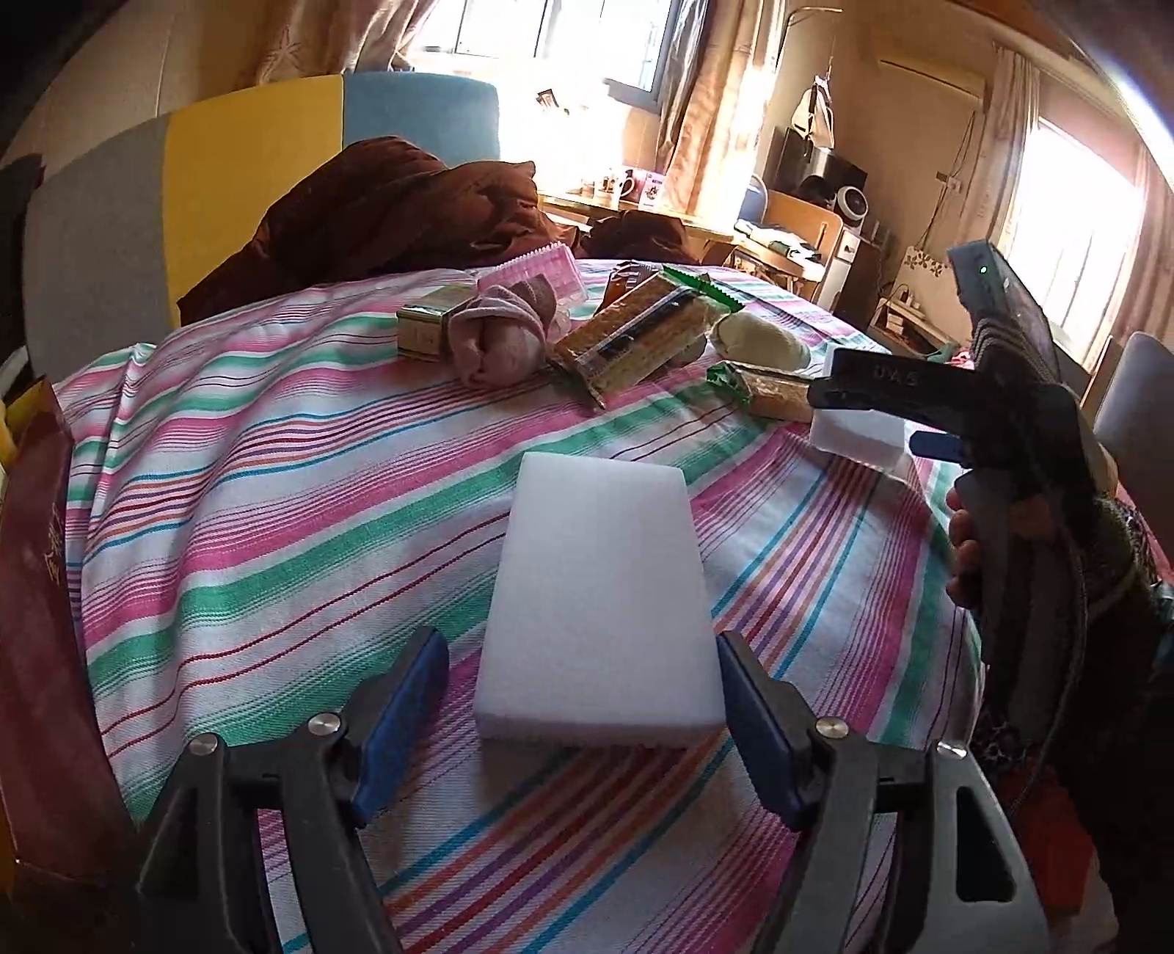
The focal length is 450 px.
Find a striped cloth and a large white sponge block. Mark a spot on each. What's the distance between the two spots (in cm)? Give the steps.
Striped cloth: at (287, 494), depth ≈ 14.7 cm
Large white sponge block: at (601, 650), depth ≈ 10.5 cm
Gap in the image plane ≈ 12.4 cm
Depth gap = 14.7 − 10.5 = 4.2 cm
Distance = √(gap in the image plane² + depth gap²) = √(12.4² + 4.2²) = 13.1 cm
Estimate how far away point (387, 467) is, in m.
0.171
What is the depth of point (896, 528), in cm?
20.1
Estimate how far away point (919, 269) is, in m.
1.821
